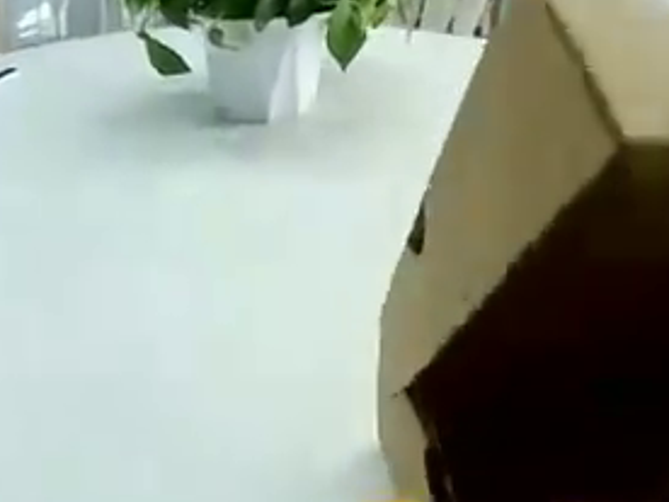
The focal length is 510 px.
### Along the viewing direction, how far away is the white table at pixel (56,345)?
About 31.9 cm from the camera.

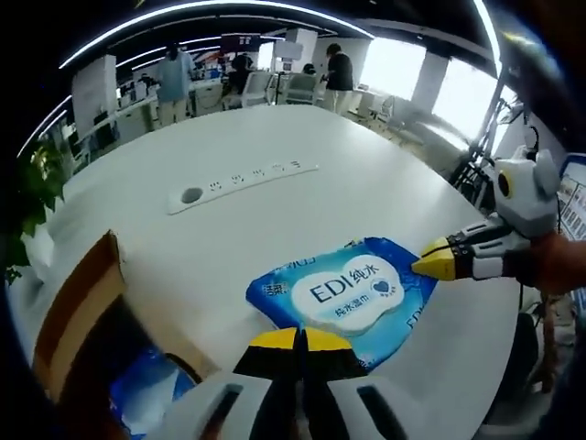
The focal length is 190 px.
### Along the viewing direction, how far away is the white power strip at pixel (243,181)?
About 32.5 cm from the camera.

